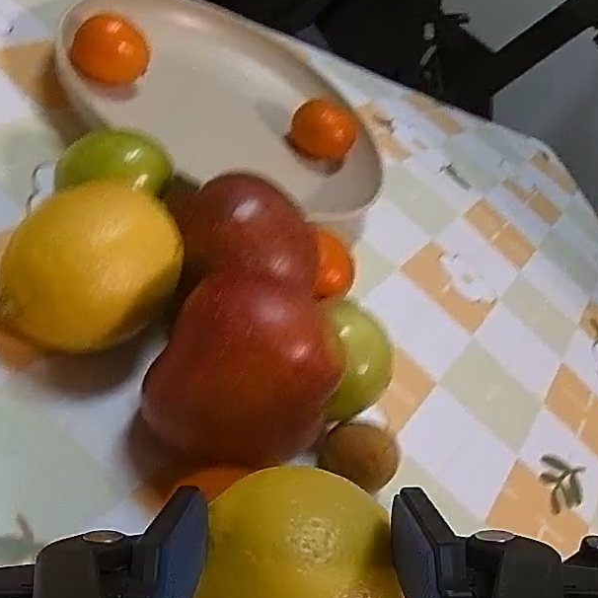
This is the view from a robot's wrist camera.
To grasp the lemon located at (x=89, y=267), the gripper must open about 5.5 cm.
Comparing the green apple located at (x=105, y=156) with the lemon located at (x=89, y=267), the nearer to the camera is the lemon.
